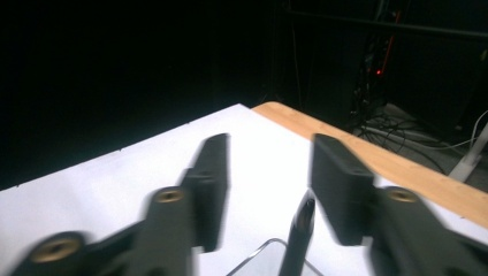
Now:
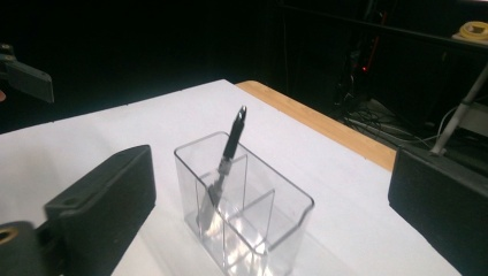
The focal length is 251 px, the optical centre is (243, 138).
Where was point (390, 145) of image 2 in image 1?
[416, 154]
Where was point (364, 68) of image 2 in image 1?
[378, 72]
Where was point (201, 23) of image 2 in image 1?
[205, 37]
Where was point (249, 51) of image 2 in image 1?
[257, 63]
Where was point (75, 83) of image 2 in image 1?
[62, 118]
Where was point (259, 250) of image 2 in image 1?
out of view
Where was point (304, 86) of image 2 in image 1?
[317, 96]
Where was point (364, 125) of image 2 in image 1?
[385, 134]
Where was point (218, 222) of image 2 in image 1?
out of view
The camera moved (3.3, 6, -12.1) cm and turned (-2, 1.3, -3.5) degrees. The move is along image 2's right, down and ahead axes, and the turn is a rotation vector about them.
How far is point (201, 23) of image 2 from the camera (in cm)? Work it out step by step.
Match in image 1: (205, 37)
Lens distortion: small
With the camera's turn undone = (205, 37) rotated by (2, -1.3, 3.5) degrees = (205, 24)
Shift in x = 205 − 201 = 4 px, too small to triangulate
Depth ≈ 96.9 cm
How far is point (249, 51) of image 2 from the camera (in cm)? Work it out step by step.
Match in image 1: (257, 63)
Lens distortion: small
With the camera's turn undone = (257, 63) rotated by (2, -1.3, 3.5) degrees = (256, 54)
Shift in x = 256 − 249 = 7 px, too small to triangulate
Depth ≈ 125.8 cm
